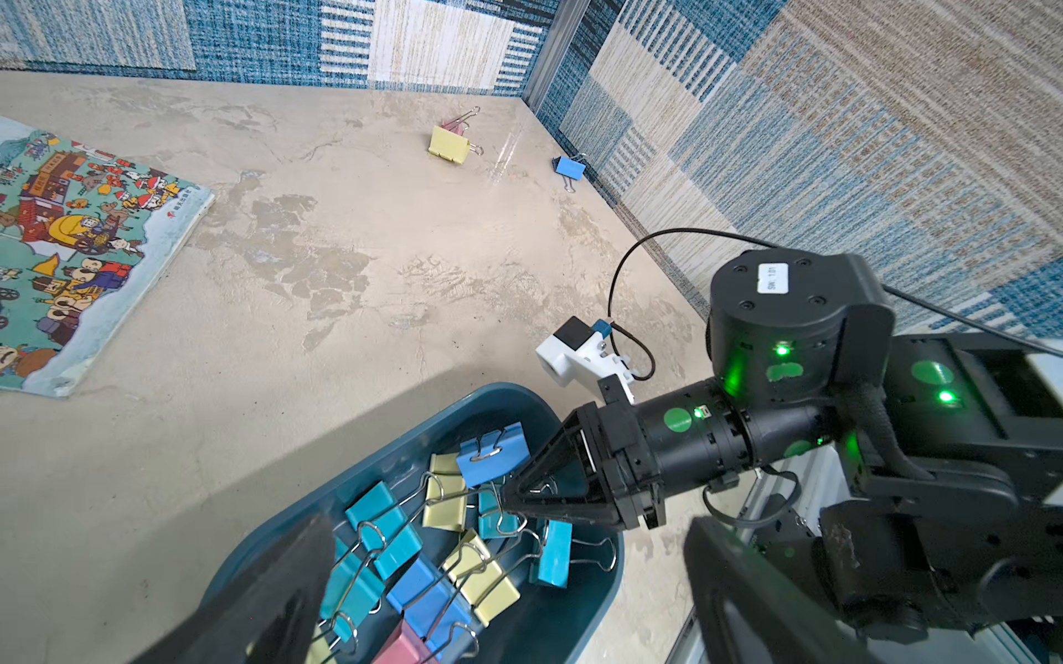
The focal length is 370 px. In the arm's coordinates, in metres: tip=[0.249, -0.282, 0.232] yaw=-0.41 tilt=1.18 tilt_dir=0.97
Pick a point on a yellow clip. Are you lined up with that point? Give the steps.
Yellow clip: pixel (444, 515)
Spot straight below the gripper: (384, 595)
Offset right in the image ≈ 0.033 m
Offset up in the image ≈ 0.047 m
Image right, in the arm's axes = (cos(yaw), sin(yaw)) = (cos(-0.41), sin(-0.41)) = (0.917, -0.399)
Image up, in the arm's axes = (-sin(yaw), cos(yaw)) = (0.399, 0.917)
Move = offset right × image right + offset up × image up = 0.033 × (0.917, -0.399) + 0.047 × (0.399, 0.917) = (0.049, 0.030) m
New position = tip + move = (0.249, -0.282) + (0.049, 0.030) = (0.298, -0.252) m
Distance to move = √(0.049² + 0.030²) = 0.057 m
Lined up (within 0.02 m)? 0.057 ≥ 0.02, so no
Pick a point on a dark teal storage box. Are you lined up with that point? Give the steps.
Dark teal storage box: pixel (544, 628)
Spot straight below the gripper: (384, 595)
Offset right in the image ≈ 0.111 m
Offset up in the image ≈ -0.015 m
Image right, in the arm's axes = (cos(yaw), sin(yaw)) = (cos(-0.41), sin(-0.41)) = (0.917, -0.399)
Image up, in the arm's axes = (-sin(yaw), cos(yaw)) = (0.399, 0.917)
Move = offset right × image right + offset up × image up = 0.111 × (0.917, -0.399) + (-0.015) × (0.399, 0.917) = (0.096, -0.058) m
New position = tip + move = (0.249, -0.282) + (0.096, -0.058) = (0.345, -0.340) m
Distance to move = √(0.096² + (-0.058)²) = 0.112 m
Lined up (within 0.02 m)? 0.112 ≥ 0.02, so no
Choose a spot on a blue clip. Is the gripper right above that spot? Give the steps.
Blue clip: pixel (489, 455)
Spot straight below the gripper: (384, 595)
Offset right in the image ≈ 0.054 m
Offset up in the image ≈ 0.081 m
Image right, in the arm's axes = (cos(yaw), sin(yaw)) = (cos(-0.41), sin(-0.41)) = (0.917, -0.399)
Image up, in the arm's axes = (-sin(yaw), cos(yaw)) = (0.399, 0.917)
Move = offset right × image right + offset up × image up = 0.054 × (0.917, -0.399) + 0.081 × (0.399, 0.917) = (0.082, 0.053) m
New position = tip + move = (0.249, -0.282) + (0.082, 0.053) = (0.331, -0.229) m
Distance to move = √(0.082² + 0.053²) = 0.098 m
Lined up (within 0.02 m)? 0.098 ≥ 0.02, so no
